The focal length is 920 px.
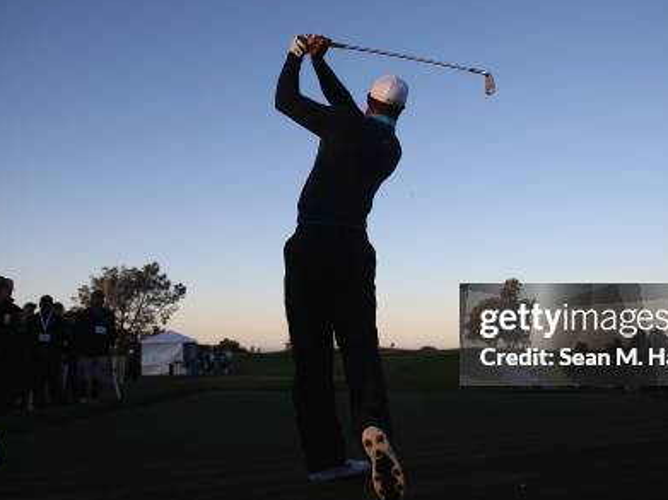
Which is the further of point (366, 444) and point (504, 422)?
point (504, 422)

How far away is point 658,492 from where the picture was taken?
4550 mm

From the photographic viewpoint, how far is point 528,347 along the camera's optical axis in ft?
96.1

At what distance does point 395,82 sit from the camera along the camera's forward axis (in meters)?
5.20

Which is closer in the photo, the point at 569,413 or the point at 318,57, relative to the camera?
the point at 318,57

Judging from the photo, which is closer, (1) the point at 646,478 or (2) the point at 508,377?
(1) the point at 646,478

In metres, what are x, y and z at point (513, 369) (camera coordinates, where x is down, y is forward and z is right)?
(3.97, 30.44, 5.97)

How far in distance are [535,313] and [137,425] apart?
21.3 meters

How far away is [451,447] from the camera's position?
7147 millimetres

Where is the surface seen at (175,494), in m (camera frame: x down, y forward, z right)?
(1.18, 4.53, -0.77)

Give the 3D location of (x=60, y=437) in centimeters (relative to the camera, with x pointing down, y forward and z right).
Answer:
(166, 825, -241)

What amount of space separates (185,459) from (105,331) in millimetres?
10969

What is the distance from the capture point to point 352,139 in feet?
16.4

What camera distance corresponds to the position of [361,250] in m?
5.05

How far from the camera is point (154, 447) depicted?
283 inches

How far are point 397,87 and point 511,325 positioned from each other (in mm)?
25945

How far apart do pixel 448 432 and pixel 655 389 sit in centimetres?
1472

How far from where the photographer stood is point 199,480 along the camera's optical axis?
507 cm

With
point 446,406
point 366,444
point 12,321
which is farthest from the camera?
point 446,406

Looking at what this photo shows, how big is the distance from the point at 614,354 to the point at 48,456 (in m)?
21.6

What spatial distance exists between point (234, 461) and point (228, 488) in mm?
1391

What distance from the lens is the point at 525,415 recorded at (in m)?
12.1

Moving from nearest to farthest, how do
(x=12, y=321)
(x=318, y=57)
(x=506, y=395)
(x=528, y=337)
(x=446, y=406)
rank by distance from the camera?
(x=318, y=57), (x=12, y=321), (x=446, y=406), (x=506, y=395), (x=528, y=337)
